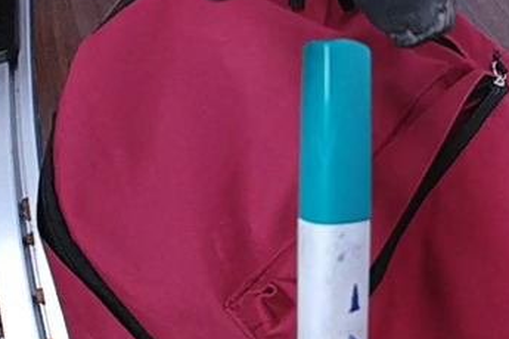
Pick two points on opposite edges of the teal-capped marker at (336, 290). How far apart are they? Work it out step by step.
Actual span: about 1.2 cm
Edges: (298, 290), (367, 291)
Apparent span = sqrt((367 - 298)^2 + (291 - 290)^2) = 69 px
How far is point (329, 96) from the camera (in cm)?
7.8
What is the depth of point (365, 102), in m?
0.080
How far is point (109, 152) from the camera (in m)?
0.234
